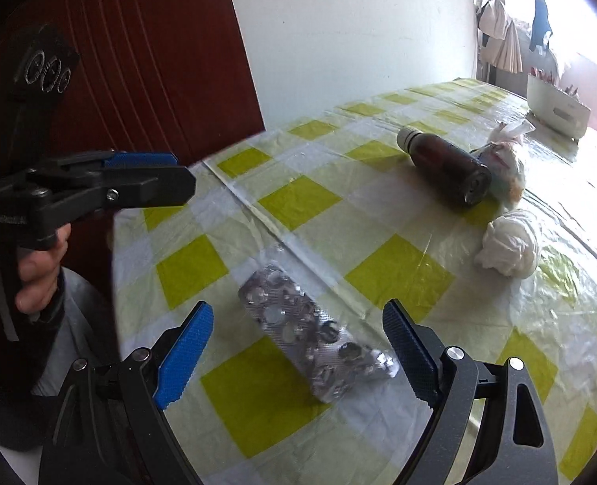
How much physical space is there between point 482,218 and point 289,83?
0.51 metres

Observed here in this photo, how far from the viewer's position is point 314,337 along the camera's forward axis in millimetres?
107

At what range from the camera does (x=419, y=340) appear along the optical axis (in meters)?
0.08

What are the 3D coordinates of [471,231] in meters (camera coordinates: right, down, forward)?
(0.135, -0.009, 0.153)

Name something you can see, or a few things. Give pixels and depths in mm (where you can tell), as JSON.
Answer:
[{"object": "brown bottle", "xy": [446, 168], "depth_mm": 163}, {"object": "crumpled silver blister pack", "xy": [312, 334], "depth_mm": 108}, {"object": "white tissue wad", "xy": [509, 251]}, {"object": "yellow-checked tablecloth", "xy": [399, 271], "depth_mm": 144}]

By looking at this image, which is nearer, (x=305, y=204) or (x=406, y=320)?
(x=406, y=320)

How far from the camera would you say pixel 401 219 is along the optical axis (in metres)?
0.17

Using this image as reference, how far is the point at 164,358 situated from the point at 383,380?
10.1 centimetres

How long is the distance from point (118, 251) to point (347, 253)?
22.9 cm

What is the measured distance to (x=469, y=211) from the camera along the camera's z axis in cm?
16.6

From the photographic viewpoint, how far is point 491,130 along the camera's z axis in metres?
0.27

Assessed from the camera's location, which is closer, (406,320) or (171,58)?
(406,320)

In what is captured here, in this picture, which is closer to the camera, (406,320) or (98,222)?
(406,320)

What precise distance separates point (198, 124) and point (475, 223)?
0.35m

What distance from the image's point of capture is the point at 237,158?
282 mm

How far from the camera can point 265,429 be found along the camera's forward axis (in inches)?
3.71

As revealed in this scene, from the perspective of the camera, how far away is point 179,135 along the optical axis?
29.2 centimetres

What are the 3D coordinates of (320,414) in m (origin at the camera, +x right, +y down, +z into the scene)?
(0.011, 0.085, 0.097)
